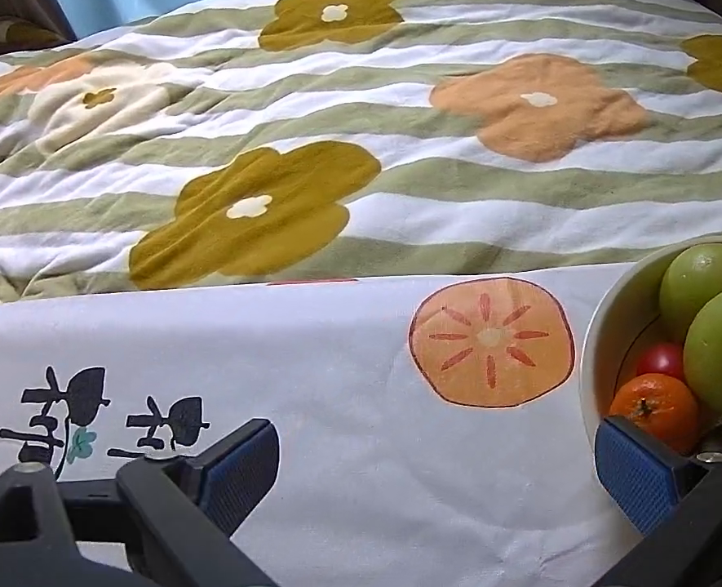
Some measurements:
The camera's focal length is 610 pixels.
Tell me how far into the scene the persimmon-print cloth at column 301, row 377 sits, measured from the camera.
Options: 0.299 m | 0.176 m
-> 0.299 m
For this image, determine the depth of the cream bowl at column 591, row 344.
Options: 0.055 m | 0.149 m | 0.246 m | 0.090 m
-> 0.246 m
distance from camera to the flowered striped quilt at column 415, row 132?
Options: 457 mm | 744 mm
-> 744 mm
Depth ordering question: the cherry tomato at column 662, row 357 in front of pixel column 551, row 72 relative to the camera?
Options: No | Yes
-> Yes
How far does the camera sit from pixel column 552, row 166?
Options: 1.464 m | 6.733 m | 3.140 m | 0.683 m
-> 0.683 m
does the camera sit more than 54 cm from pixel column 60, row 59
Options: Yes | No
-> Yes
